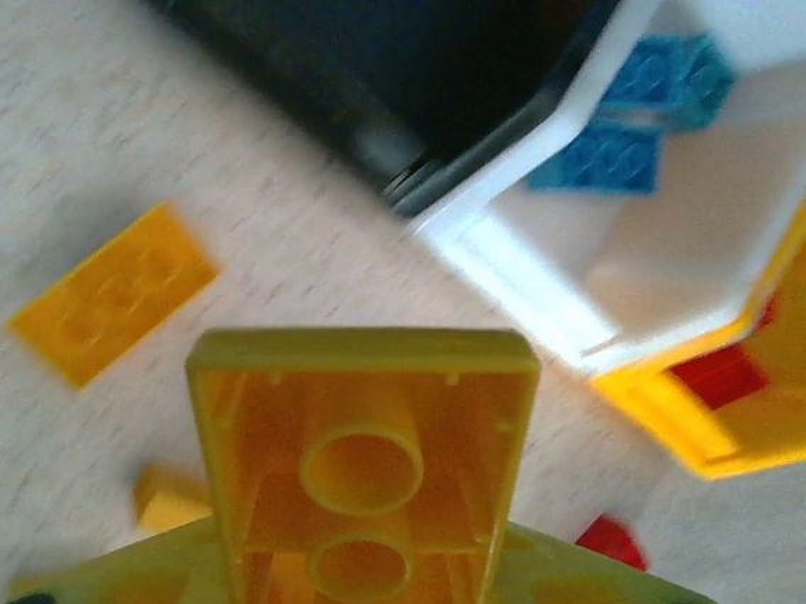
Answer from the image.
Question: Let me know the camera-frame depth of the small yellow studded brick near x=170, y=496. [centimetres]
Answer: 19.1 cm

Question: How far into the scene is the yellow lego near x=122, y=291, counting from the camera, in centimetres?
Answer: 18.2 cm

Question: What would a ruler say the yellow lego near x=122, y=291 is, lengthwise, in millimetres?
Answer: 60 mm

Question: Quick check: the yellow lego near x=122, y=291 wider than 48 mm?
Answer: no

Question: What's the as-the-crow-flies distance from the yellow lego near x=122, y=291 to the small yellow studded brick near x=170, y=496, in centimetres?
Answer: 7.2 cm

